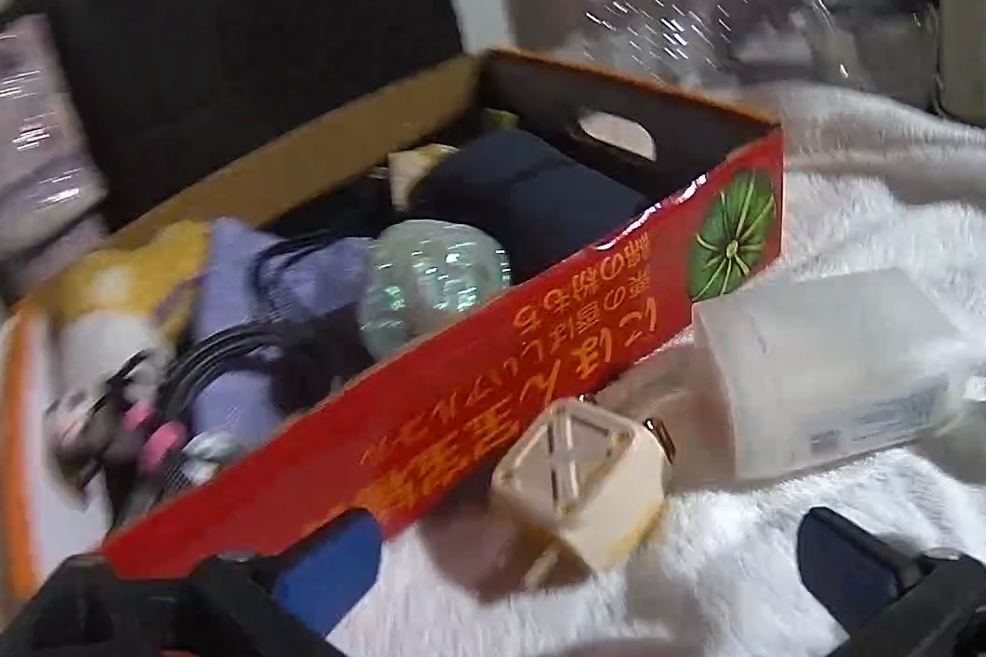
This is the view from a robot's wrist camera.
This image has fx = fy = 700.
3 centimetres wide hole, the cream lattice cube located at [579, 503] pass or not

Nope

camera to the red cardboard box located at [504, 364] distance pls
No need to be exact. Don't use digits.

Twenty-two centimetres

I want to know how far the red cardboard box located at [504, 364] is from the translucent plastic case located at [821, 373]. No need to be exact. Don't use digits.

Ten centimetres

